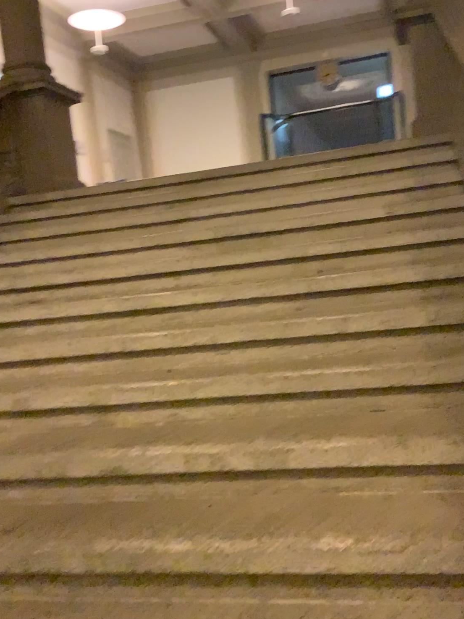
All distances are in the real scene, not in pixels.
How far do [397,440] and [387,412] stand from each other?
0.72 ft

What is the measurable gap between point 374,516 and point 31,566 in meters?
0.95

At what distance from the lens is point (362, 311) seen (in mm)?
2699

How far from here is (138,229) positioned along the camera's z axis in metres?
4.01

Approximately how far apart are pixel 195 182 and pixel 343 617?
11.3ft

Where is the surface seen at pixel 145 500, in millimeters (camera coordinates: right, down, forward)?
(-262, 575, 2027)

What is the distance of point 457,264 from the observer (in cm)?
276

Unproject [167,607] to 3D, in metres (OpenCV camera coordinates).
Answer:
(-0.17, 0.76, 1.72)

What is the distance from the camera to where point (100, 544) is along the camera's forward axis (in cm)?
187

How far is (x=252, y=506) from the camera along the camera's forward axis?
1901 millimetres

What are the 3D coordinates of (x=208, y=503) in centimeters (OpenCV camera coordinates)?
(-7, 57, 196)

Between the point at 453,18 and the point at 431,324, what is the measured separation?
185cm

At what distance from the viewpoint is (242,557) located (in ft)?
5.61

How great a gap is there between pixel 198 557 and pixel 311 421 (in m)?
0.61

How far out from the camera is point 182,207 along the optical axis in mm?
4185

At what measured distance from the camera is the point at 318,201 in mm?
3817

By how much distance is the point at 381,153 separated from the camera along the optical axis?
4215 millimetres

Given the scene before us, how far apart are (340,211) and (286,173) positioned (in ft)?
2.78
